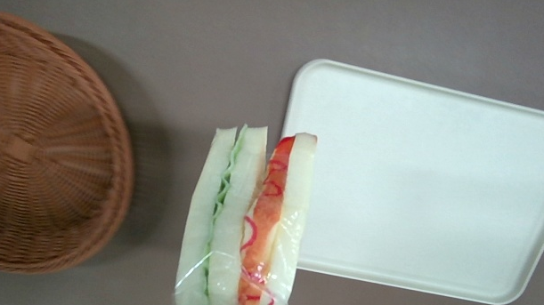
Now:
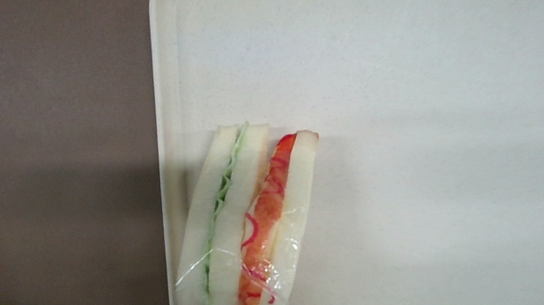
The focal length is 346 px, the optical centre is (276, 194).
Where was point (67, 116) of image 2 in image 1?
[241, 113]
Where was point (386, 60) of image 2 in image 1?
[389, 122]
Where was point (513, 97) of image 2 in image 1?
[437, 150]
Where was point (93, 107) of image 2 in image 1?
[254, 112]
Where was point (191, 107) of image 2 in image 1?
[299, 122]
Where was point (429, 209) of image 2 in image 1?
[391, 190]
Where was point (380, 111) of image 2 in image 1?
[380, 143]
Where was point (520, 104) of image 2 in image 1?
[439, 153]
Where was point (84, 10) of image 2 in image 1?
[263, 69]
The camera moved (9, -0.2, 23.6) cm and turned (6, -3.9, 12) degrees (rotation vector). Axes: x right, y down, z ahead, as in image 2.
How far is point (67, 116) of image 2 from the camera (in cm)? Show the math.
In image 1: (241, 113)
Lens distortion: small
Corrected for the turn = (241, 113) rotated by (-6, 3.9, -12) degrees = (253, 157)
Disparity in x = 253 − 67 = 186 px
Pixels from centre = 253 − 276 = -23 px
Depth = (focal length × move right − pixels from centre × move ahead) / disparity = (346 × 9 − (-23) × 23.6) / 186 = (3114 − (-542.8)) / 186 = 3656.8 / 186 = 19.7 cm
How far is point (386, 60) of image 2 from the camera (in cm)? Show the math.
In image 1: (389, 122)
Lens distortion: small
Corrected for the turn = (389, 122) rotated by (-6, 3.9, -12) degrees = (399, 133)
Disparity in y = 133 − 60 = 73 px
Pixels from centre = 133 − 194 = -61 px
Depth = (focal length × move down − pixels from centre × move ahead) / disparity = (346 × (-0.2) − (-61) × 23.6) / 73 = (-69.2 − (-1439.6)) / 73 = 1370.4 / 73 = 18.8 cm
